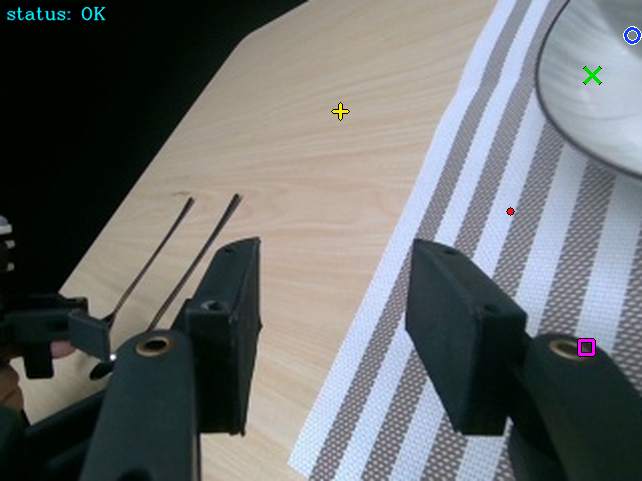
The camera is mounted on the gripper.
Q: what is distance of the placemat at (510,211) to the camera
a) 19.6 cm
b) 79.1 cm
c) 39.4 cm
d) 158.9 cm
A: a) 19.6 cm
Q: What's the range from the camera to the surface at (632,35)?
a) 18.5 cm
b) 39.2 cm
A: a) 18.5 cm
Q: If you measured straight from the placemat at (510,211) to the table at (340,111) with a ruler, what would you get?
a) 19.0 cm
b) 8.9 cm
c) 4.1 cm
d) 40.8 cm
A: a) 19.0 cm
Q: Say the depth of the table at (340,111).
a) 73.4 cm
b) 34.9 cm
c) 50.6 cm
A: b) 34.9 cm
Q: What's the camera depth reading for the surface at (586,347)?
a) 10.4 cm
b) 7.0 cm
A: b) 7.0 cm
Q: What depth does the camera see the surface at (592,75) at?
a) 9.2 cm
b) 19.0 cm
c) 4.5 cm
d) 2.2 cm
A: b) 19.0 cm
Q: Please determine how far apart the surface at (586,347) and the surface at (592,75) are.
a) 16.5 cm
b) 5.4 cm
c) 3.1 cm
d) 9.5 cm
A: a) 16.5 cm
